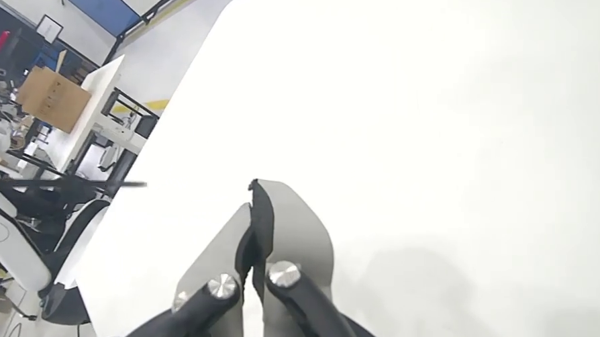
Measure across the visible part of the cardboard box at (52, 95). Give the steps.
Physical size ≈ 22.2 cm
Edge pixels: (40, 119), (63, 77)
Size in pixels = sqrt((63 - 40)^2 + (119 - 77)^2) = 48 px
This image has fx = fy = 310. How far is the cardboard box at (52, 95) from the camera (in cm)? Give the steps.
Distance = focal length * physical size / size in pixels = 310 * 22.2 / 48 = 143.4 cm
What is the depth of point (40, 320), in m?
2.751
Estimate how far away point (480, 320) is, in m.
0.143
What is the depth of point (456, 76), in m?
0.200
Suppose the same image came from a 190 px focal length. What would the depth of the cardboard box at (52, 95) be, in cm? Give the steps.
Distance = focal length * physical size / size in pixels = 190 * 22.2 / 48 = 87.9 cm
